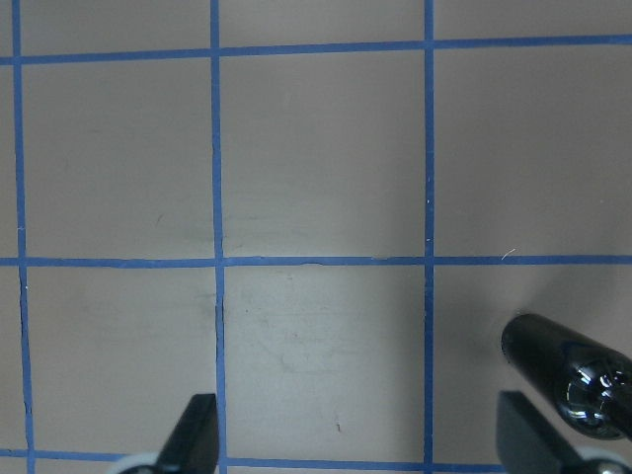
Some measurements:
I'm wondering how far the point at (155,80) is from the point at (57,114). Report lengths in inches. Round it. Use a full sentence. The vector from the point at (57,114) to the point at (155,80) has a length of 5 inches.
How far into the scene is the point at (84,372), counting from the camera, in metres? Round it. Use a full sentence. The distance between the lens and the point at (84,372) is 0.55 metres.
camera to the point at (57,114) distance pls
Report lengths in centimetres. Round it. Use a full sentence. The point at (57,114) lies at roughly 54 centimetres from the camera.
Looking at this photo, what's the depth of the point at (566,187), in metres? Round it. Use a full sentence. The camera sees the point at (566,187) at a depth of 0.50 metres.
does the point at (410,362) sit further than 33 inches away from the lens No
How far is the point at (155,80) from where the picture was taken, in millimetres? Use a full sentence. In this image, the depth of the point at (155,80) is roughly 526 millimetres.
